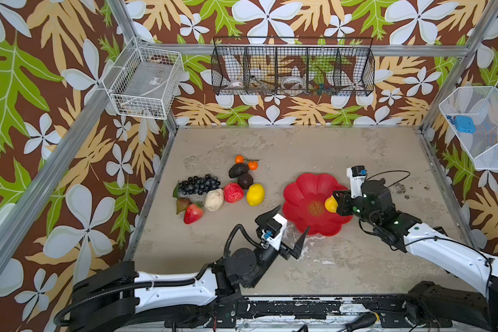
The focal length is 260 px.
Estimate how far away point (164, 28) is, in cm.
89.4
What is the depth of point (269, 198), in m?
0.99
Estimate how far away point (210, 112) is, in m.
1.20
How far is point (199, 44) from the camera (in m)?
0.94
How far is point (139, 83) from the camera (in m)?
0.86
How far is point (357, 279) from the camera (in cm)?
82.0
